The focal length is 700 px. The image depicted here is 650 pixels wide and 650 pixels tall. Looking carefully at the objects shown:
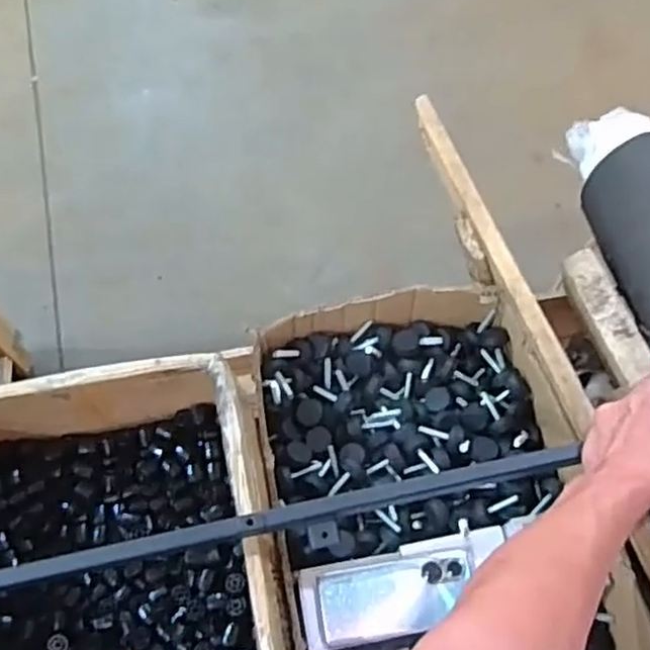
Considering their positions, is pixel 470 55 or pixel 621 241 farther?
pixel 470 55

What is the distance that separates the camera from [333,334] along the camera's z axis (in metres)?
0.817

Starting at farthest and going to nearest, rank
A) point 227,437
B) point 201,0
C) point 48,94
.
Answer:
point 201,0 → point 48,94 → point 227,437

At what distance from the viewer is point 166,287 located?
5.816 ft

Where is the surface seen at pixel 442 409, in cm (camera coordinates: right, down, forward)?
(13.5, 10.1, 79.6)

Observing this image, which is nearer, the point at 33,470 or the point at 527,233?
the point at 33,470

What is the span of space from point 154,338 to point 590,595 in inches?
54.63

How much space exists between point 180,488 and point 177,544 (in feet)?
0.585

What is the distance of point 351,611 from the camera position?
2.252ft

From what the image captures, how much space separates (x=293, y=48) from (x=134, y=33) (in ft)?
1.550

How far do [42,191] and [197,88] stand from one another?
54.5 cm

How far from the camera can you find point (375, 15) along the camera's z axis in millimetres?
2168

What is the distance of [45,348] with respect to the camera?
1662 mm

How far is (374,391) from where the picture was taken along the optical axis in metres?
0.806

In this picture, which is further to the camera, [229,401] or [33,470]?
[33,470]

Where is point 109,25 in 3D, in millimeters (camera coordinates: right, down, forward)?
(-640, -874, 2164)

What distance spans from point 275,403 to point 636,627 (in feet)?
1.410

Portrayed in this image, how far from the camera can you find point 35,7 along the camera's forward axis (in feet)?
7.190

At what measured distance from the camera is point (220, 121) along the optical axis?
2072 millimetres

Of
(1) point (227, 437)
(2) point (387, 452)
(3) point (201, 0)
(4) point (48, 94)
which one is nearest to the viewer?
(1) point (227, 437)

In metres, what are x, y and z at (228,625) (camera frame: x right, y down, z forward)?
(-0.101, 0.316, 0.700)

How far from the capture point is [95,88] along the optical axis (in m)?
2.039

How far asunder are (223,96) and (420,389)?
153.4 cm
